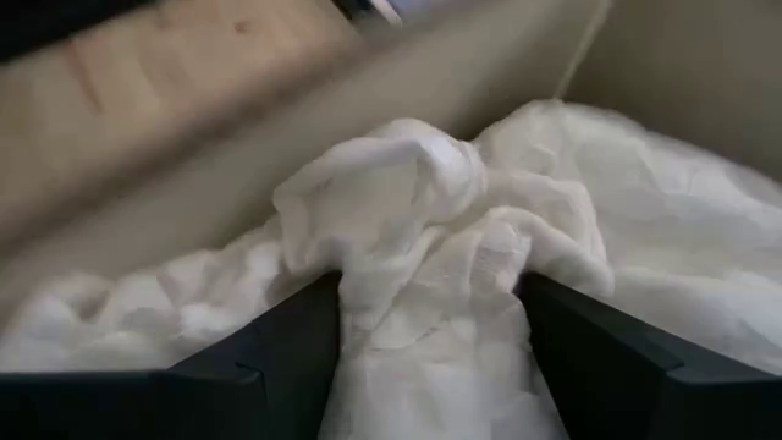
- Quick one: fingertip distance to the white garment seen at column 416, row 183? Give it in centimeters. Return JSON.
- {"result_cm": 3.1}
